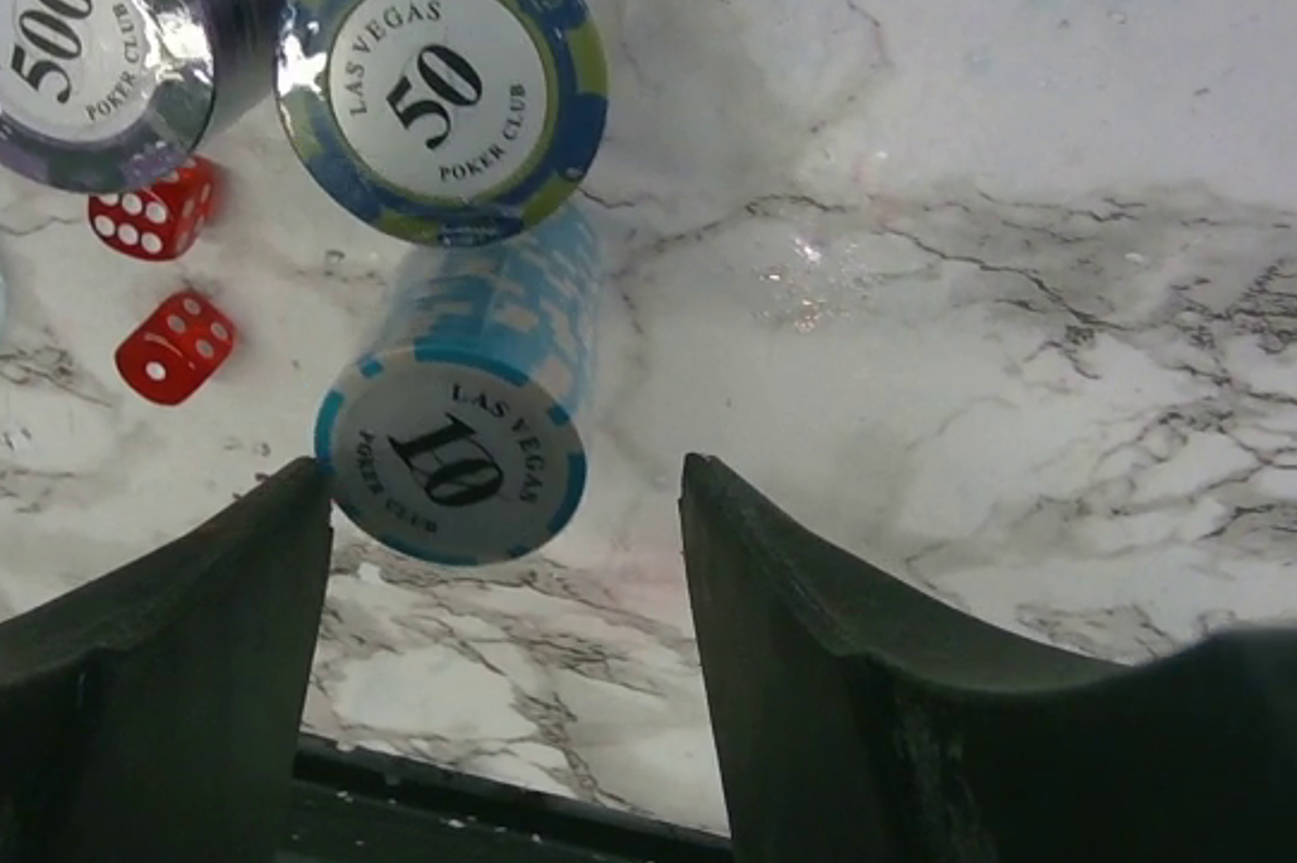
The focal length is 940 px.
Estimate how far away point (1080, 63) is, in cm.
16.1
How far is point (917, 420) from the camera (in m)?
0.202
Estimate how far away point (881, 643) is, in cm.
7.4
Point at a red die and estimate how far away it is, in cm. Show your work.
Location: (185, 339)
Edges: (136, 390), (218, 309)
Apparent size = √((218 − 136)² + (390 − 309)²) = 115 px
Physical size ≈ 2.4 cm
Distance = focal length × physical size ÷ apparent size = 940 × 2.4 ÷ 115 = 19.6 cm
